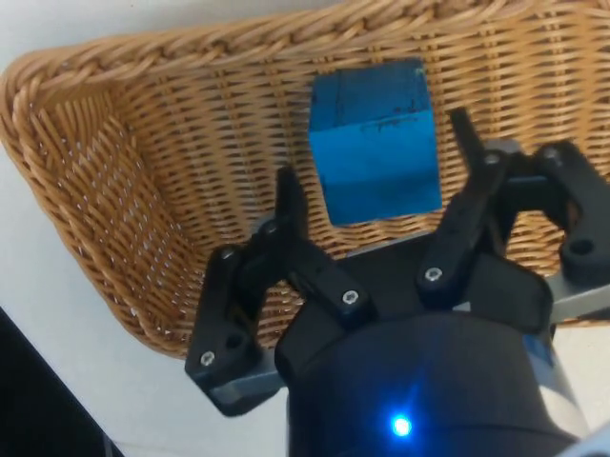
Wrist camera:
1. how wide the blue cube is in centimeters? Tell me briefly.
Looks like 4.8 cm.
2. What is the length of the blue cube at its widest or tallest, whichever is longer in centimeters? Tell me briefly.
Maybe 6.8 cm.
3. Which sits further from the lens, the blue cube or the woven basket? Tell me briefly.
The woven basket.
